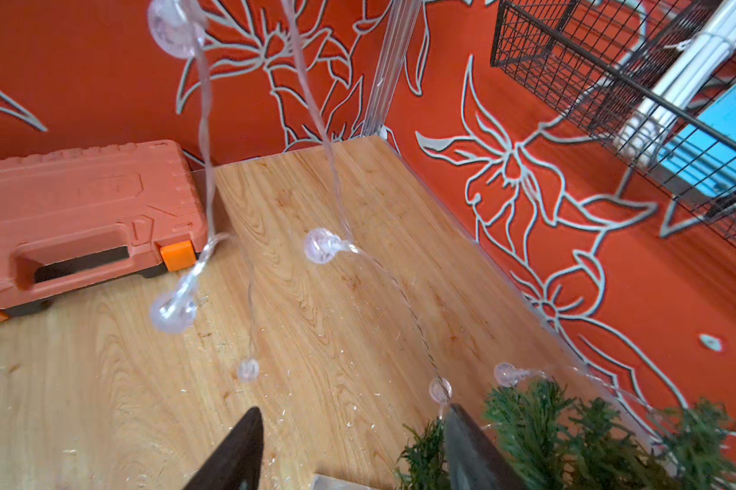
In the pointing direction, the distance still to close between the jaws and the orange tool case @ x=53, y=222 is 250 millimetres.
The TCP must translate sideways to align with the orange tool case @ x=53, y=222, by 344 millimetres to the left.
